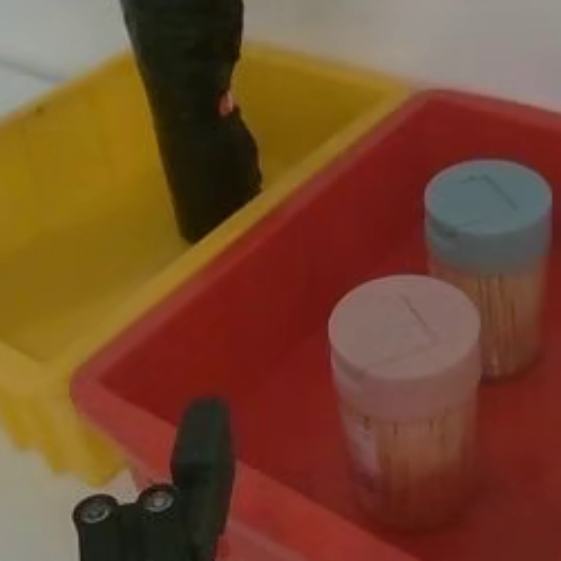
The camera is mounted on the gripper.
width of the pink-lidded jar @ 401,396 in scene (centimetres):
5
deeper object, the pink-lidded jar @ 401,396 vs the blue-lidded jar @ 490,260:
blue-lidded jar
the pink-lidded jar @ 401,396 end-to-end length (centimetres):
9
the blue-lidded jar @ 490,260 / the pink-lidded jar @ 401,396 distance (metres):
0.08
